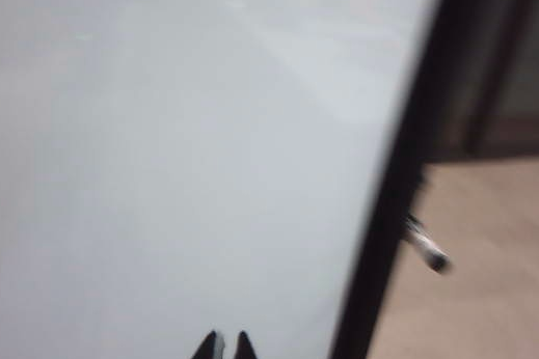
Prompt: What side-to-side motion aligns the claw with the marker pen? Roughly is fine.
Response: 14 cm right

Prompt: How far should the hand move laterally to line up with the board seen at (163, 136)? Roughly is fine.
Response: 7 cm left

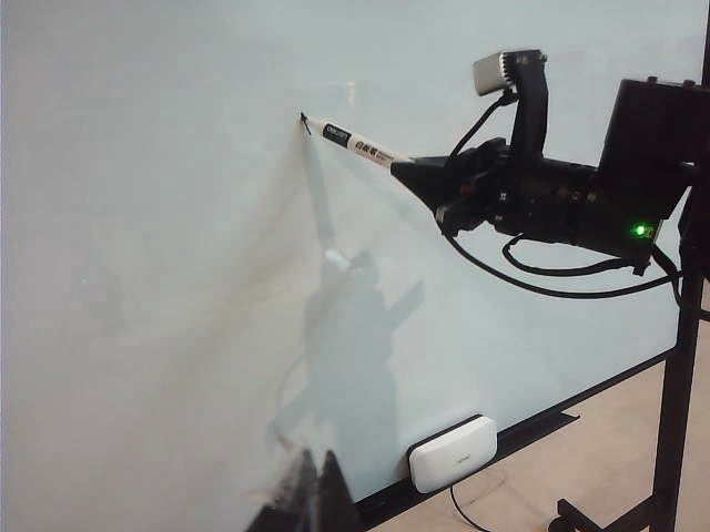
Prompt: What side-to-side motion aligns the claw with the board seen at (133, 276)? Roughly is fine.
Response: 19 cm left

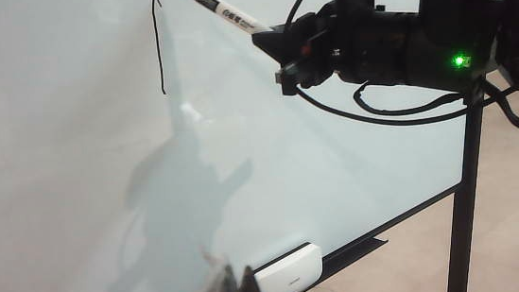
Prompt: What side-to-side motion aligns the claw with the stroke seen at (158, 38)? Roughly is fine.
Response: 13 cm left

